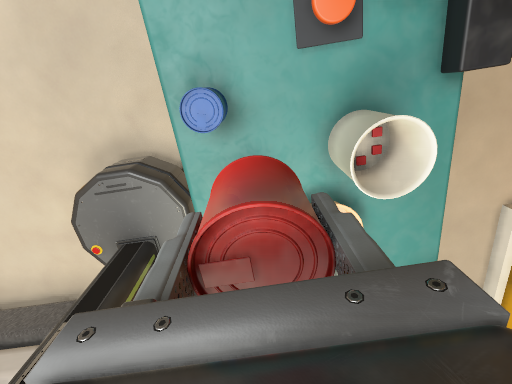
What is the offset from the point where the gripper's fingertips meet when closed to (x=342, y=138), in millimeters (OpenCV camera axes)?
(142, -104, 265)

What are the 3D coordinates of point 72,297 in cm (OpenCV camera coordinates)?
(-111.5, 64.1, 157.1)

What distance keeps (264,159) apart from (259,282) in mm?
79

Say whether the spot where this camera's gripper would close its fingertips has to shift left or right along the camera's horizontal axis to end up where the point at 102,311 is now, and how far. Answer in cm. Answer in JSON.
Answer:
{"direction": "left", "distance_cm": 4.6}

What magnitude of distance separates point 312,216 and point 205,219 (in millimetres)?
49

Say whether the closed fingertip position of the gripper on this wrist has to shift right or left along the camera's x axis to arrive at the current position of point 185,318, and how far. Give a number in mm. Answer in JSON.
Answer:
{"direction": "left", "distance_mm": 20}

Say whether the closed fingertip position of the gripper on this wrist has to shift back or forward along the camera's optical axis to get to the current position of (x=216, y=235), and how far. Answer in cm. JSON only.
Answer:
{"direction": "back", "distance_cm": 4.9}

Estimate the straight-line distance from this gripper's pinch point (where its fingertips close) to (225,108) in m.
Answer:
0.319

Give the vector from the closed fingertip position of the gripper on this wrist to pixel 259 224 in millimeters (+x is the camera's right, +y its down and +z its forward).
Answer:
(0, -1, -50)

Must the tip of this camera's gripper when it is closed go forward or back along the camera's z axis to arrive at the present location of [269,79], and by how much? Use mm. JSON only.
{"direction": "forward", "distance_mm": 291}

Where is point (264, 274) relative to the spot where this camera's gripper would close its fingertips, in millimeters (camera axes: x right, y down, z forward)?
(3, 24, -40)

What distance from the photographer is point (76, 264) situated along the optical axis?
1481 millimetres

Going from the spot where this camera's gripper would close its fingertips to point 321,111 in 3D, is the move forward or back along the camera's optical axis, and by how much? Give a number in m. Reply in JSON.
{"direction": "forward", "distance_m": 0.313}

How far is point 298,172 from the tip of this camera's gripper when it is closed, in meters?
0.370

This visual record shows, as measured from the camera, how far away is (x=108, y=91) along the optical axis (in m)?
1.140

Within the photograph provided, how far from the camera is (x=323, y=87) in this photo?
0.460m

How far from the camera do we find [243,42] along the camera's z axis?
43.2 centimetres

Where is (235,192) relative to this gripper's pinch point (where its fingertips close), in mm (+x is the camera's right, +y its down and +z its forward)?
(-11, -15, -40)

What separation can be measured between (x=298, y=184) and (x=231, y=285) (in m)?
0.070

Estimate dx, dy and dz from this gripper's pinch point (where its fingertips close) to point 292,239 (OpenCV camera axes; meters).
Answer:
(0.015, 0.006, -0.047)
